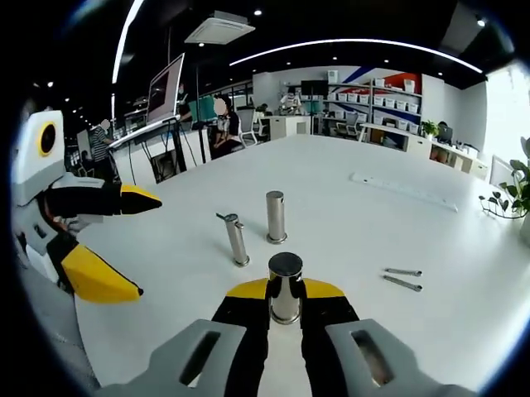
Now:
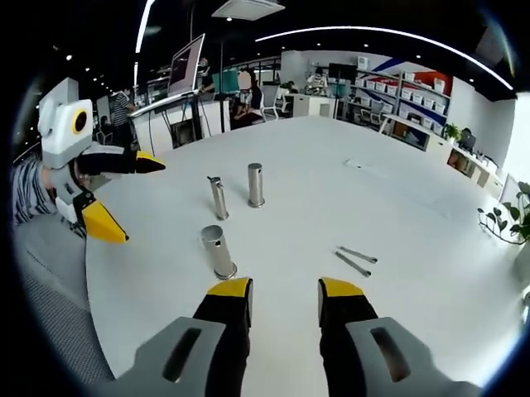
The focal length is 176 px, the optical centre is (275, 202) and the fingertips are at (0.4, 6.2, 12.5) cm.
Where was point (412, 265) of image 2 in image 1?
[449, 266]
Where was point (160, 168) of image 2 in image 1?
[154, 205]
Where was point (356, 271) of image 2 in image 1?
[407, 289]
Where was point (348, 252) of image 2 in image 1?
[394, 273]
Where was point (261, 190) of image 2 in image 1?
[283, 223]
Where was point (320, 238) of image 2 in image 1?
[363, 265]
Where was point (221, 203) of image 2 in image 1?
[240, 245]
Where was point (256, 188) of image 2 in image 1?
[277, 222]
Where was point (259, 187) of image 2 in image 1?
[281, 219]
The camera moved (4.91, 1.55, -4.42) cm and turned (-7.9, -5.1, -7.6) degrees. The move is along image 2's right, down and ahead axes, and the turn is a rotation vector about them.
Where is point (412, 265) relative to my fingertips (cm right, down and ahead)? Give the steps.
Same point in image 1: (449, 266)
Lens distortion: too large to triangulate
Depth ≈ 17.4 cm
Right of the camera ≈ 18.7 cm
Down from the camera ≈ 8.6 cm
From the fingertips = (right, down, depth) - fingertips = (18.7, 8.6, 17.4) - (0.4, 6.2, 12.5) = (18.3, 2.4, 4.9) cm
Between the fingers? no
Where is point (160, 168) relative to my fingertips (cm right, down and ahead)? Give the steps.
Same point in image 1: (154, 205)
Lens distortion: too large to triangulate
Depth ≈ 20.2 cm
Right of the camera ≈ -16.0 cm
Down from the camera ≈ -4.7 cm
From the fingertips = (right, down, depth) - fingertips = (-16.0, -4.7, 20.2) - (0.4, 6.2, 12.5) = (-16.4, -10.9, 7.7) cm
Between the fingers? no
